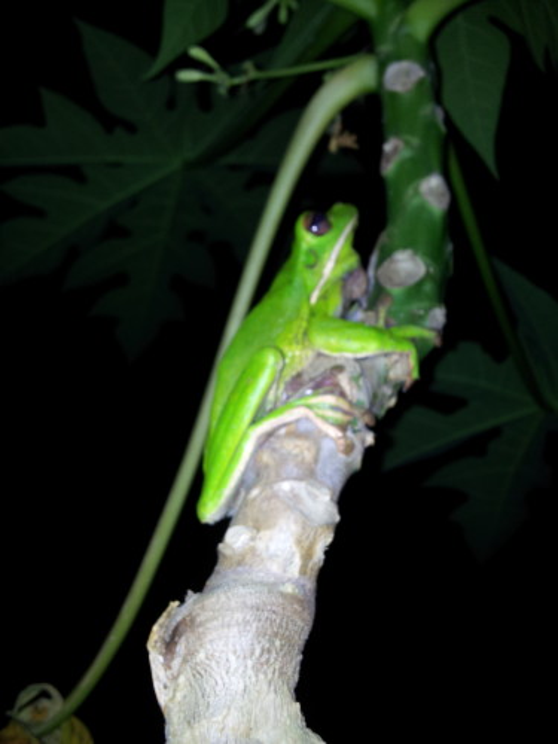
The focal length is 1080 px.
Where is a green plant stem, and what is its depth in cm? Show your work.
Pixel: (247, 283)
Edge pixels: (39, 735), (360, 57)
Size in pixels = √((360 - 39)² + (735 - 57)²) = 750 px
Actual size ≈ 21.5 cm
Distance = focal length · actual size / size in pixels = 1080 · 21.5 / 750 = 31.0 cm
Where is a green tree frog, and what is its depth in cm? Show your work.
Pixel: (290, 350)
Edge pixels: (201, 520), (356, 210)
Size in pixels = √((356 - 201)² + (520 - 210)²) = 347 px
Actual size ≈ 9.2 cm
Distance = focal length · actual size / size in pixels = 1080 · 9.2 / 347 = 28.6 cm
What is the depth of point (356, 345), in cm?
25.3
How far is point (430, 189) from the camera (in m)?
0.27
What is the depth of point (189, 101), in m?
0.45
